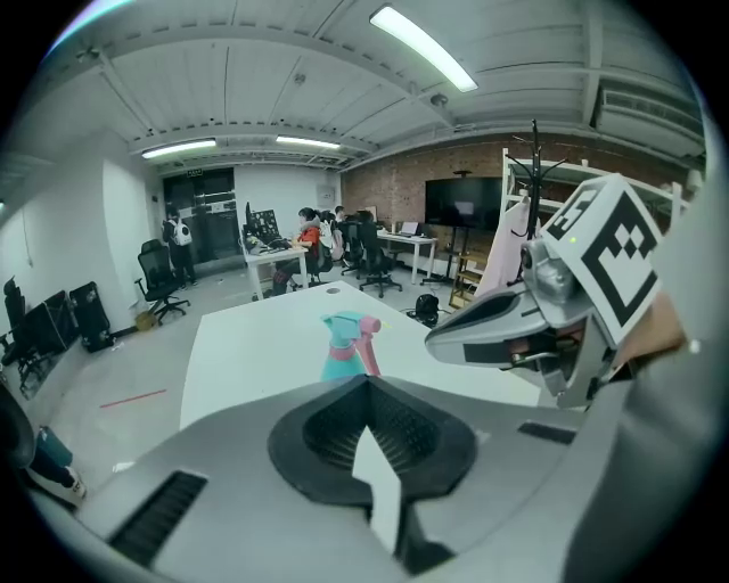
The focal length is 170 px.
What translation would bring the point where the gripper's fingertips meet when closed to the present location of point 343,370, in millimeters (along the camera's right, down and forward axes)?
(-31, 40, 84)

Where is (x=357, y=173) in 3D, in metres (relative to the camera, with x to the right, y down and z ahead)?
(-0.152, -3.283, 4.220)

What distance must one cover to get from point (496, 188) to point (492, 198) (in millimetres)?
144

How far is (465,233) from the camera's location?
234.4 centimetres

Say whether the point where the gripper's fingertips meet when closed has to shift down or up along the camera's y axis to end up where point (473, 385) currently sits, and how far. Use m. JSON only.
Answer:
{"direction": "down", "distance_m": 0.130}

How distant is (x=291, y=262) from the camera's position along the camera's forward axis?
2041 millimetres

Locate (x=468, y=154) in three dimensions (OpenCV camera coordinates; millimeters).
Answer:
(1678, -2184, 2033)

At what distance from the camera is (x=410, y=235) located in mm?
3103

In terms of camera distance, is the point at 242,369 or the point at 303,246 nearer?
the point at 242,369

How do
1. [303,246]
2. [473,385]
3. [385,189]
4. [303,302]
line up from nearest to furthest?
[473,385], [303,302], [303,246], [385,189]

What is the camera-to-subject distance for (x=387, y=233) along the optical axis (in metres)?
3.372

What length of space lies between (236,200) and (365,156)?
3.444 metres

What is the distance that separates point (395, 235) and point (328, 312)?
2967mm

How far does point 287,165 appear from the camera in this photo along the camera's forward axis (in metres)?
3.862

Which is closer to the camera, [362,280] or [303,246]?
[303,246]

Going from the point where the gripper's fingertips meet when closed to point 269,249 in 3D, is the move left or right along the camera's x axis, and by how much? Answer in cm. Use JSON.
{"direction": "left", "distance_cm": 98.0}

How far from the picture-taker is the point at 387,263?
2.416 m

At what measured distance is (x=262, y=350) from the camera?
1.226ft

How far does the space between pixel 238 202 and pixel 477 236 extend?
5.149 meters

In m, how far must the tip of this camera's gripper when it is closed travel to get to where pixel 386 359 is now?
0.272

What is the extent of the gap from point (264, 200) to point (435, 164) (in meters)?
4.056

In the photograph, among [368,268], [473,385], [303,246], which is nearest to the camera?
[473,385]

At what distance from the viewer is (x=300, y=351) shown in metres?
0.381

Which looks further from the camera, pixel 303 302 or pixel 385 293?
pixel 385 293

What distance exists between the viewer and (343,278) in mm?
3074

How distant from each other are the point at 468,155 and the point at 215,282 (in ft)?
17.105

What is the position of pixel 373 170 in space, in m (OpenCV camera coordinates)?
(0.258, -3.012, 3.731)
